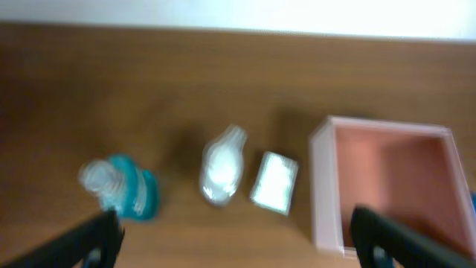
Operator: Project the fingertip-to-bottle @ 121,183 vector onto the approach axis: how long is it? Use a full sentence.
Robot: Projected onto the approach axis, the distance from the fingertips to the bottle @ 121,183 comes to 16.1 cm.
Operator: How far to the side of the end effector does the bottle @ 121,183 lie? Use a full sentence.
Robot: Seen from the wrist camera, the bottle @ 121,183 is offset from the fingertips by 14.0 cm to the left.
